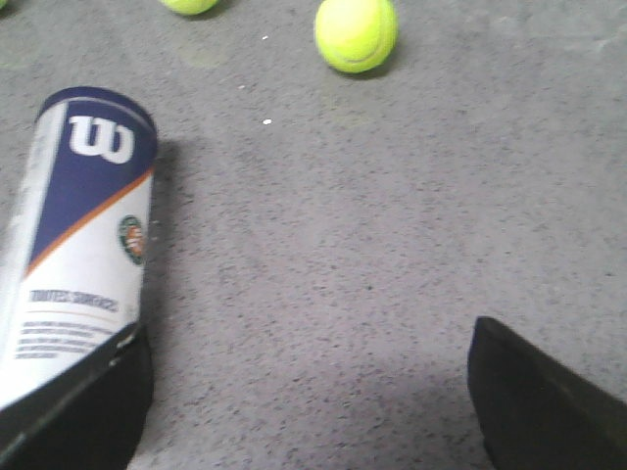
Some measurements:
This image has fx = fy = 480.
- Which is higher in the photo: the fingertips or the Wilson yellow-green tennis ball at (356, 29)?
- The Wilson yellow-green tennis ball at (356, 29)
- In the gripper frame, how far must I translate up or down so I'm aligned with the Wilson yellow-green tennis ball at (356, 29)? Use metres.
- Up by 0.080 metres
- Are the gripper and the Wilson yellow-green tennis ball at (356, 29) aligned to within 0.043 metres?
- No
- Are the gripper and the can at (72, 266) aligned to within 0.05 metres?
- No
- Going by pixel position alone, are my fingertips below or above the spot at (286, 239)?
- Below
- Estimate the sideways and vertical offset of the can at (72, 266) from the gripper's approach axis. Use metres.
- Left by 0.124 metres / down by 0.036 metres
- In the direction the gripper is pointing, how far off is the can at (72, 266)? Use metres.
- About 0.124 metres
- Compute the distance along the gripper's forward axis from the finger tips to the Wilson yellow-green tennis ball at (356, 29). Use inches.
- About 11.8 inches
